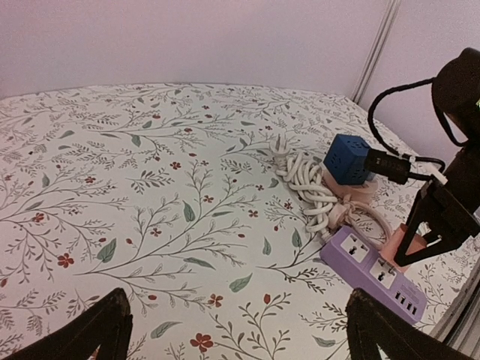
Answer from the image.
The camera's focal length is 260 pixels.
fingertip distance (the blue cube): 32 centimeters
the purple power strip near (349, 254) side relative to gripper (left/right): right
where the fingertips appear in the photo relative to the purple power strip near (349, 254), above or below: below
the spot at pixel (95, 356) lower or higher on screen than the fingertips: lower
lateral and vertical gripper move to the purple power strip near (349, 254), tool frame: 13 centimeters to the right, then 11 centimeters down
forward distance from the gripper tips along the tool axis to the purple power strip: 15 centimeters
